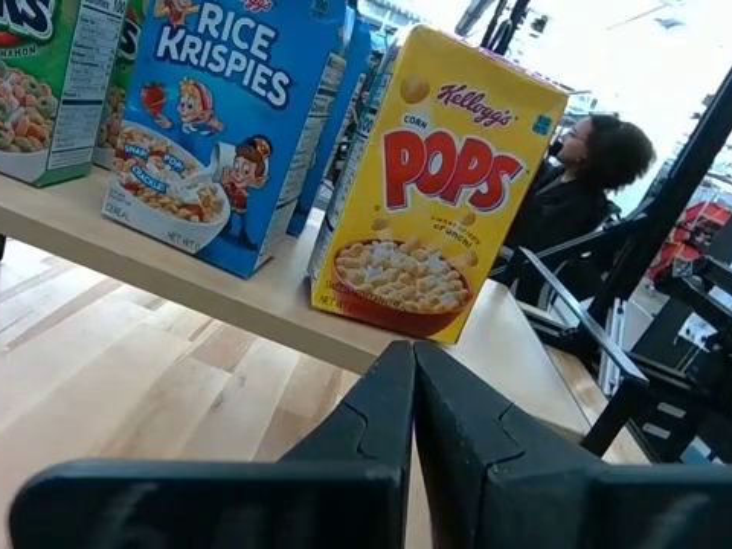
1. what is distance of the yellow box @ <438, 183> to the camera
Roughly is fine.
approximately 8 in
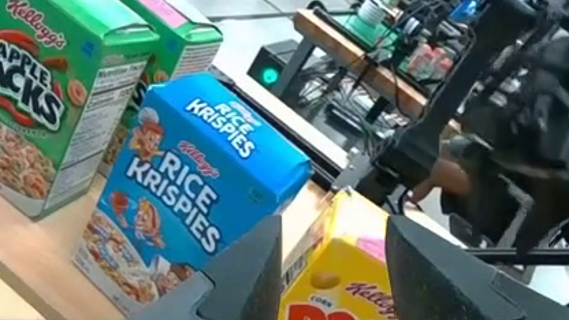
2. what is distance of the surface at <66, 66> to the camera
Roughly is fine.
approximately 8 in
